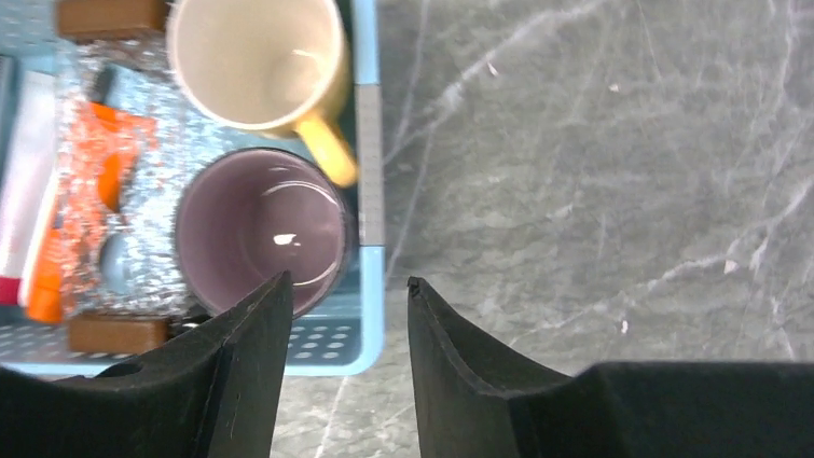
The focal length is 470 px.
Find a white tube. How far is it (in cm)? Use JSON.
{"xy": [31, 147], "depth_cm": 31.7}
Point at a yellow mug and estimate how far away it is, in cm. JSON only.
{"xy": [257, 39], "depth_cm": 26.4}
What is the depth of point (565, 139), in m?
0.300
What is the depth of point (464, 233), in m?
0.309
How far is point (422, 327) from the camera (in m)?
0.101
